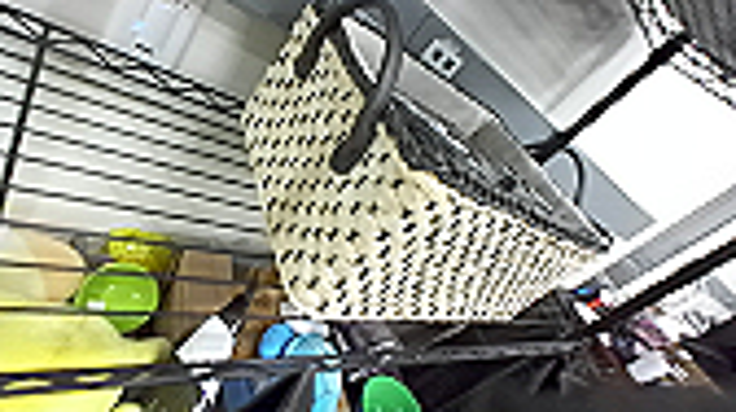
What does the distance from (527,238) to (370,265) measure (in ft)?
0.529

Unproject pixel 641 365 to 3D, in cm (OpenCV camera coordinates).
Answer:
(110.3, 58.9, 154.5)

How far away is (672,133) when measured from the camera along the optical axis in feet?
3.300

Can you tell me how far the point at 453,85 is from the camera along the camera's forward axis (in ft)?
1.845

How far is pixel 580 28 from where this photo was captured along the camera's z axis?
67.2 cm

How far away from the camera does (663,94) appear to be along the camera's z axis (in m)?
0.868

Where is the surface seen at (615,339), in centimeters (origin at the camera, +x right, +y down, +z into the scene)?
(107.9, 52.4, 167.1)

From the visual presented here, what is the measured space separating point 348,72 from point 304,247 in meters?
0.150

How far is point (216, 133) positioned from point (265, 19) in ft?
0.629

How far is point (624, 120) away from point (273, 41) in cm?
80.8

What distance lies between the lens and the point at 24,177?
530mm

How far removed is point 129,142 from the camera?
554 mm

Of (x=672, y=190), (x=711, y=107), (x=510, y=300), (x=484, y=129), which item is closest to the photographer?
(x=510, y=300)

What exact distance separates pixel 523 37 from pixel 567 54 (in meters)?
0.119

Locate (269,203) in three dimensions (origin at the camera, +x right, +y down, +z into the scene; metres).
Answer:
(-0.091, -0.013, 0.383)

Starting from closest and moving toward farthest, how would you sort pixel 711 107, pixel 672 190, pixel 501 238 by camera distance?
pixel 501 238
pixel 711 107
pixel 672 190

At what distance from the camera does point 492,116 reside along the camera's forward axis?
0.613m

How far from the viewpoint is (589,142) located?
902 millimetres

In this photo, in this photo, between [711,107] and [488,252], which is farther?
[711,107]

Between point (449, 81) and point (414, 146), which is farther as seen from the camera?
point (449, 81)

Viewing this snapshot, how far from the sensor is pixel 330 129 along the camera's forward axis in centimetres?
33.0

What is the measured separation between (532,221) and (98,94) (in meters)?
0.530

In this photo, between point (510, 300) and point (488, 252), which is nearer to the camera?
point (488, 252)
